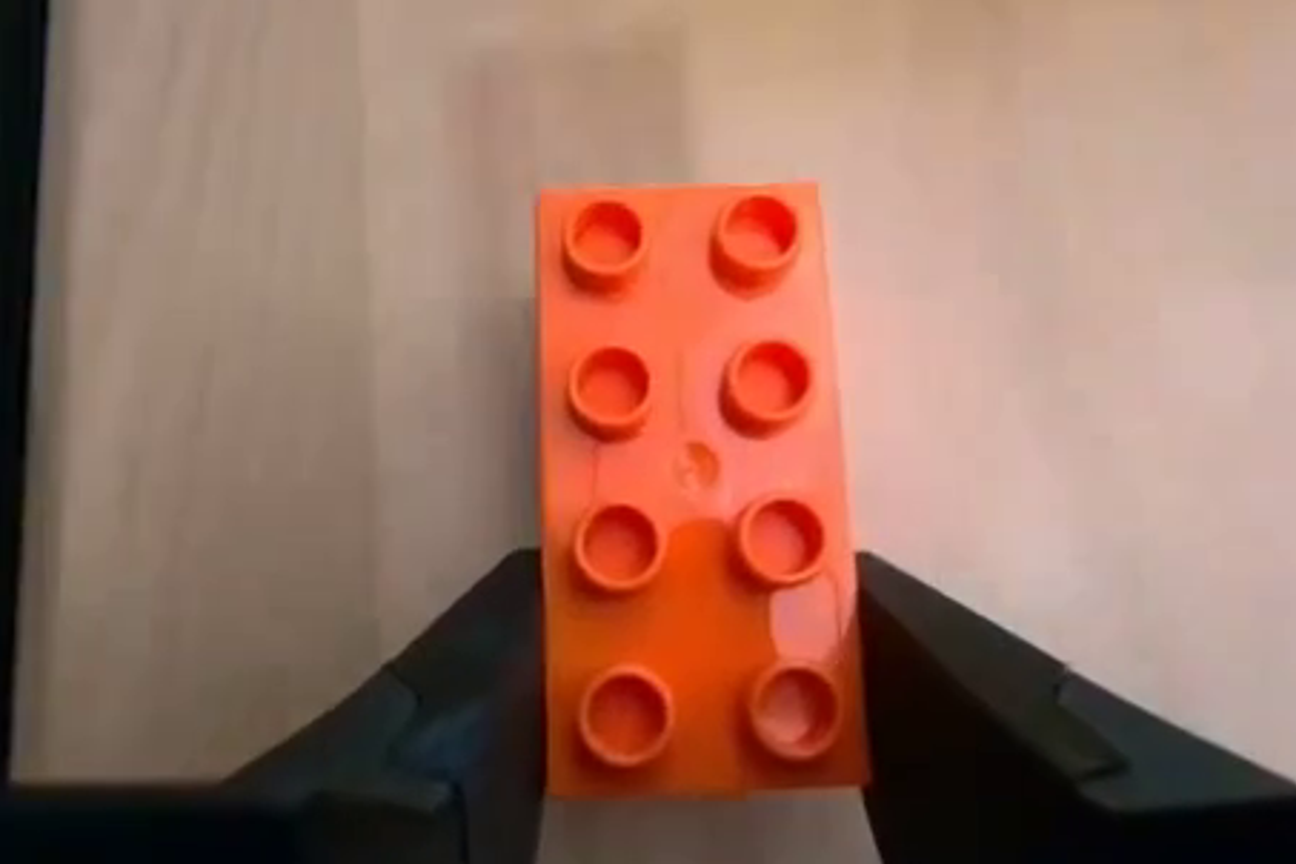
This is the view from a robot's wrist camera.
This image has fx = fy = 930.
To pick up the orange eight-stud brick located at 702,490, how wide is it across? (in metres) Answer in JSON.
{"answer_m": 0.031}
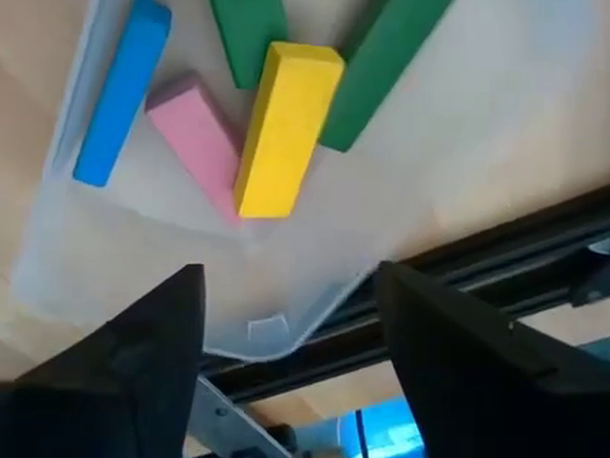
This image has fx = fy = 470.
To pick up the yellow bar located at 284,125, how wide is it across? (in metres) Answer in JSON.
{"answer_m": 0.029}
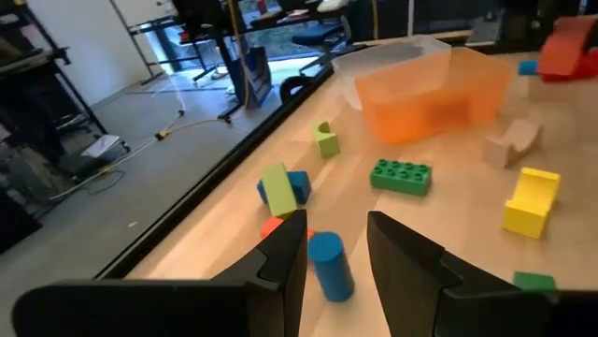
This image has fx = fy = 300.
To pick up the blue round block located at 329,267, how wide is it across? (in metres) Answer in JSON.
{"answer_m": 0.027}
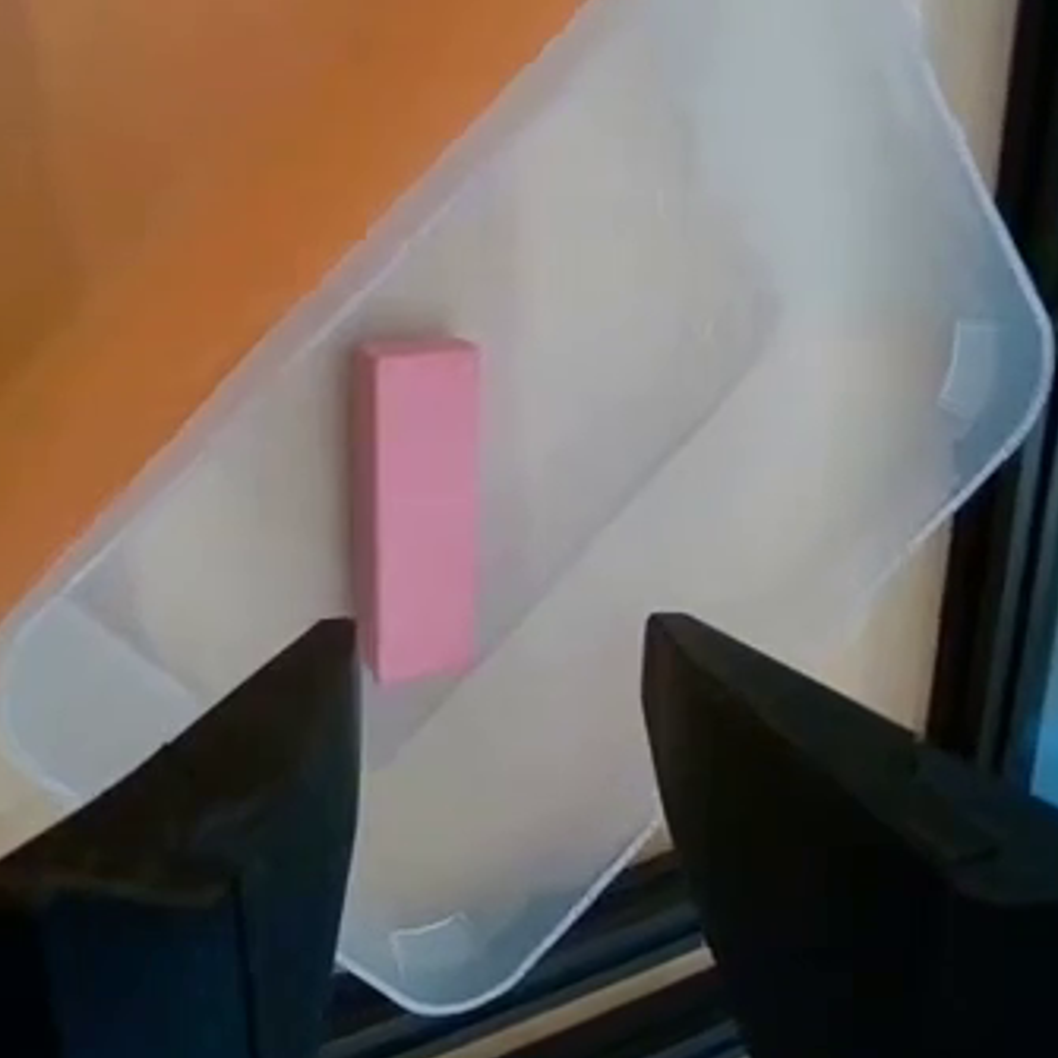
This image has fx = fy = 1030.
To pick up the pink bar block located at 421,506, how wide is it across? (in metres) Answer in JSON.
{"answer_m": 0.028}
